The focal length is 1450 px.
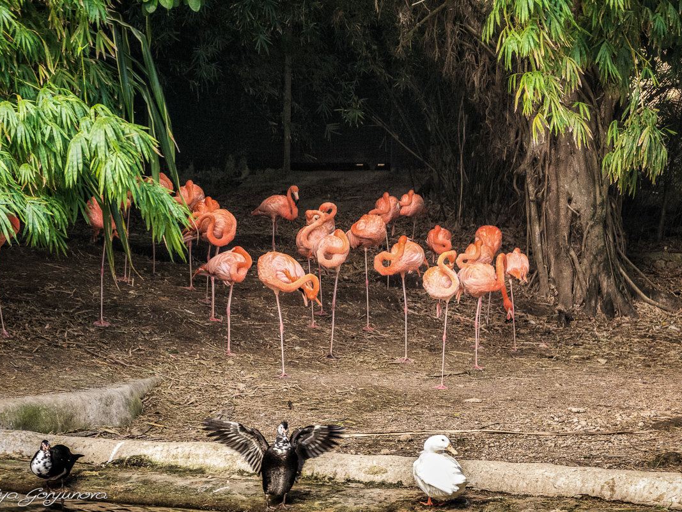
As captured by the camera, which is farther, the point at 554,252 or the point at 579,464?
the point at 554,252

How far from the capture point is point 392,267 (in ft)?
44.6

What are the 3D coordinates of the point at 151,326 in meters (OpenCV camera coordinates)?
(-1.68, 0.63, 12.88)

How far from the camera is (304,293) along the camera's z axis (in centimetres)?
1244

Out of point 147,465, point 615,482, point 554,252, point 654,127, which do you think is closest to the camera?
point 615,482

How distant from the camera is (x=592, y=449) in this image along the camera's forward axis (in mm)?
7849

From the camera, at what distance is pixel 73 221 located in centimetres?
890

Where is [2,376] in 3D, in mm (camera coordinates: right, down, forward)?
(-2290, 810, 9807)

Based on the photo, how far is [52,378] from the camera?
390 inches

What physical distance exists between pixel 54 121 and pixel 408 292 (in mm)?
9896

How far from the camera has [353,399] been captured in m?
10.3

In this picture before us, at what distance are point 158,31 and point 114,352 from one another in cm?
902

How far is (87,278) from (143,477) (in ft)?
26.0

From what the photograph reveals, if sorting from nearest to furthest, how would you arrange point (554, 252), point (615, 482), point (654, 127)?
point (615, 482) < point (654, 127) < point (554, 252)

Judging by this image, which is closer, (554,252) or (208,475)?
(208,475)

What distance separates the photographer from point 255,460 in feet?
22.9

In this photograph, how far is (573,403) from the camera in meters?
9.86

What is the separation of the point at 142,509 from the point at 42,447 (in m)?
0.70

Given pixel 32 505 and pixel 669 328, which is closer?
pixel 32 505

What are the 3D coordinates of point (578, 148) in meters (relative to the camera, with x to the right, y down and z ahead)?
(2.50, -1.13, 15.34)

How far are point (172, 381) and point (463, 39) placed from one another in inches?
281

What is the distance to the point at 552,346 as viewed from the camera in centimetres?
1406

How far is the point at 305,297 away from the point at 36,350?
2.73 m
